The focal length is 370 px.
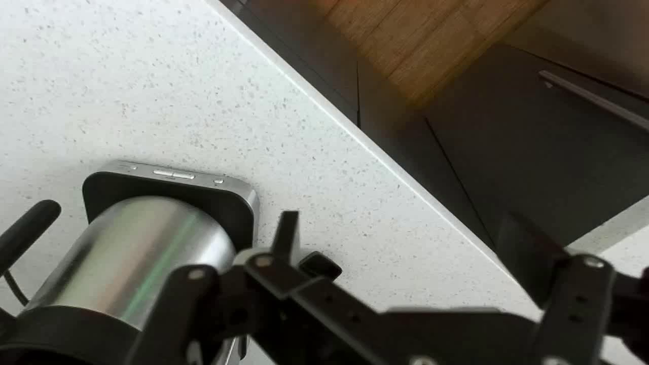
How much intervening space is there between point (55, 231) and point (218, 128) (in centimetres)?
25.7

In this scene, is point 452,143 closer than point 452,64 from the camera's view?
Yes

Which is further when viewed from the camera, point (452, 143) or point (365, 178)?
point (452, 143)

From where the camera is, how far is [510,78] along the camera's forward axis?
0.885 m

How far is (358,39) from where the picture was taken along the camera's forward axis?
3.858 feet

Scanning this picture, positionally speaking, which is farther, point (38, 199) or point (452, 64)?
point (452, 64)

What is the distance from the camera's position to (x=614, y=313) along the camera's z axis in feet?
0.371

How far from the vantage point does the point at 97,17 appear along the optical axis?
32.8cm

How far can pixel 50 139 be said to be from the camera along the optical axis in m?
0.386

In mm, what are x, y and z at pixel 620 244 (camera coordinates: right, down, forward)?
(315, 65, 401)

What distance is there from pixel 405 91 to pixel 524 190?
741 millimetres

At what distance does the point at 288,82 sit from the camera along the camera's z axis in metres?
0.342

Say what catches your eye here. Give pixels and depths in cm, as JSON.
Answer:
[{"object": "black scoop", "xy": [321, 265], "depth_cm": 40.7}, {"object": "jar", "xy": [147, 243], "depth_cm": 31.2}]

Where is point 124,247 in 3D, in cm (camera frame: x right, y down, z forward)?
(-16.6, 5.2, 30.5)

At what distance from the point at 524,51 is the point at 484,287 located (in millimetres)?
745

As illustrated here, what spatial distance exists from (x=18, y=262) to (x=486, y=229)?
65.4 cm

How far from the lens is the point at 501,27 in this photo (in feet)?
3.698

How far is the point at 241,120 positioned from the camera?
1.189 feet
